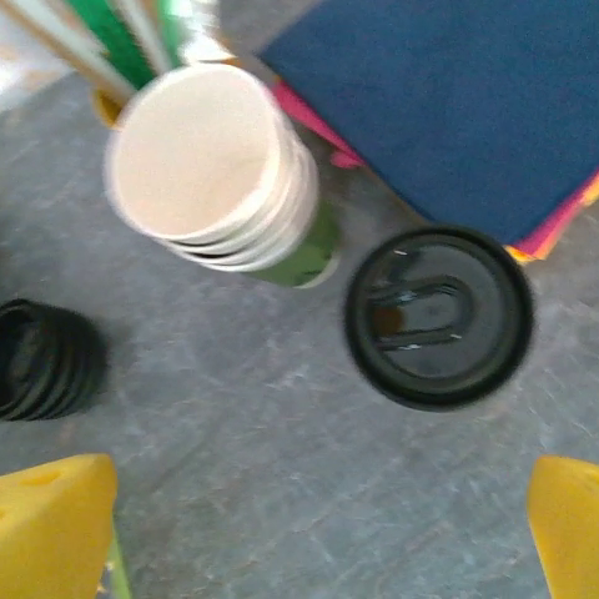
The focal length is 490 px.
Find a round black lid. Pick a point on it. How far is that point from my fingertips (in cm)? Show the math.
Where the fingertips would meet: pixel (324, 479), depth ≈ 9.3 cm
Round black lid: pixel (439, 302), depth ≈ 21.8 cm
Ahead = object depth - fingertip depth = 21.8 - 9.3 = 12.5 cm
Right of the fingertips ≈ 5.2 cm
Down from the fingertips ≈ -3.2 cm
Distance = sqrt(ahead^2 + right^2 + down^2) = sqrt(12.5^2 + 5.2^2 + (-3.2)^2) = 13.9 cm
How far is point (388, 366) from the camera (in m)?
0.216
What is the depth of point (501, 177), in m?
0.275
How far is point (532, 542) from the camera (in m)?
0.293
